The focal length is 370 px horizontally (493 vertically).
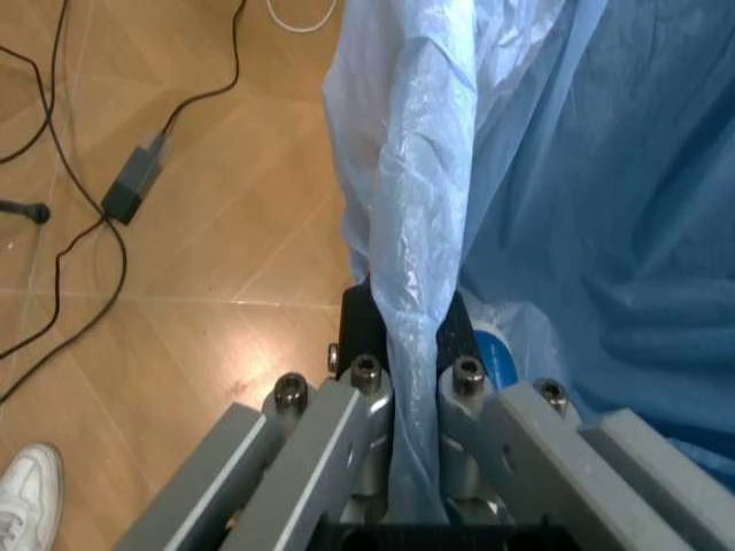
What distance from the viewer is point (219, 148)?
871 millimetres

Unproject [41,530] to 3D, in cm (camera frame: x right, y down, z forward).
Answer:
(-55.4, 32.6, 62.8)

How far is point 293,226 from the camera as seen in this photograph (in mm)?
856

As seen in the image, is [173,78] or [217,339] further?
[173,78]

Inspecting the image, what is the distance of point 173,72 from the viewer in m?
0.895

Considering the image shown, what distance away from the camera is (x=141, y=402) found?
2.369 ft

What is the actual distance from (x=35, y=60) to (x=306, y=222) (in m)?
0.682

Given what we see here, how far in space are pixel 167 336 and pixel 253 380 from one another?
18.8 centimetres

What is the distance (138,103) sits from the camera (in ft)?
2.832

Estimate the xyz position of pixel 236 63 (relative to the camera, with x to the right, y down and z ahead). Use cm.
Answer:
(-32.9, -39.9, 92.7)

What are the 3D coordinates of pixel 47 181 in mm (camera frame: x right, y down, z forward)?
(-687, -151, 791)

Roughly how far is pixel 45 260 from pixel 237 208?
0.387 meters

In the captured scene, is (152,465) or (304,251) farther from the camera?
(304,251)

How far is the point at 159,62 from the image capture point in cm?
89.6

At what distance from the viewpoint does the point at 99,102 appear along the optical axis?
849mm

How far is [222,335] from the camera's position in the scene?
0.775 meters

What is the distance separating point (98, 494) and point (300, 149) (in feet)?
2.187

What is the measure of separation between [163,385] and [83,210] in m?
0.341

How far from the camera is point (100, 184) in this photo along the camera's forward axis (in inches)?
31.81

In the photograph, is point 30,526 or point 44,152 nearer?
point 30,526

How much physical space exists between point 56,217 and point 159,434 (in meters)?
0.415
